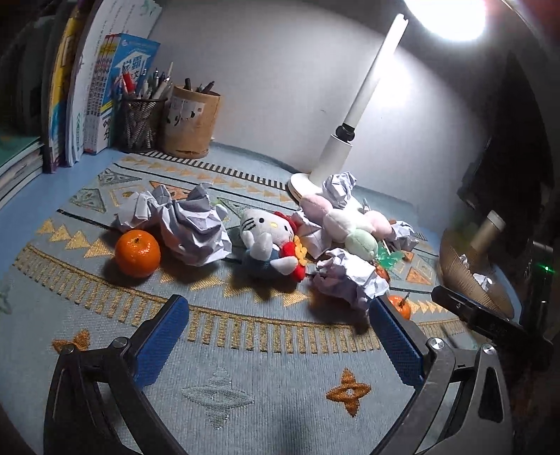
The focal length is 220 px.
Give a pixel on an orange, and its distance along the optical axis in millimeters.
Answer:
[137, 253], 134 millimeters

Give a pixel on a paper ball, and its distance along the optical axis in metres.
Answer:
(350, 277), 0.173 metres

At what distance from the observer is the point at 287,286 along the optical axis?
0.670 ft

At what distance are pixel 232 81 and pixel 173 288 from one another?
39.2cm

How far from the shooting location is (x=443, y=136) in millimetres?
424

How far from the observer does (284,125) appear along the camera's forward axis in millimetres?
417

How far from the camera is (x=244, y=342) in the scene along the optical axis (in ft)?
0.466

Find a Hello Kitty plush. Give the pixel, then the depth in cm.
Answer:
[269, 241], 17.4 cm

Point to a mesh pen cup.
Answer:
(142, 118)

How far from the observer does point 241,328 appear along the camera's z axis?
0.497 feet

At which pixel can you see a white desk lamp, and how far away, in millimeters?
[350, 140], 371 millimeters

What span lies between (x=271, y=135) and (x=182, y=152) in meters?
0.187

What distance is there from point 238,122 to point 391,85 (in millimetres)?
354

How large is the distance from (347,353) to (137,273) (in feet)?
0.611

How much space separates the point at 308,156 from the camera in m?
0.457

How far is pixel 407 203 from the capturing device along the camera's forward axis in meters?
0.541

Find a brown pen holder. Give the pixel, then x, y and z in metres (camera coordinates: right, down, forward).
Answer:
[189, 122], at (-0.150, -0.176, 0.308)

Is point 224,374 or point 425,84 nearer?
point 224,374

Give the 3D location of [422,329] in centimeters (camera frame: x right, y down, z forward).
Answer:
(18.8, 13.2, 21.6)

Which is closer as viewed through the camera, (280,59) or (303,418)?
(303,418)

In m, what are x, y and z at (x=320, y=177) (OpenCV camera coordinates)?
(0.077, -0.097, 0.405)

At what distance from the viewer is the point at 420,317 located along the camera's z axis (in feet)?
0.771

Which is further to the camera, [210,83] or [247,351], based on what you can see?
[210,83]
